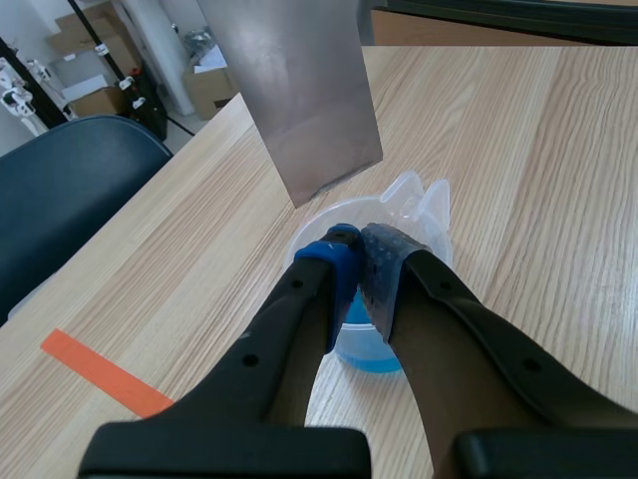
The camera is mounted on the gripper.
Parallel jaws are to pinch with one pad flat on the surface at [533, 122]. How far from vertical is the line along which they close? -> About 0 degrees.
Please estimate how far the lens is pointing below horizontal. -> About 47 degrees.
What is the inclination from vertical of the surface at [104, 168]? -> About 30 degrees.
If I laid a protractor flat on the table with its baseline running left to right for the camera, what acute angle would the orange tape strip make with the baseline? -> About 29 degrees.
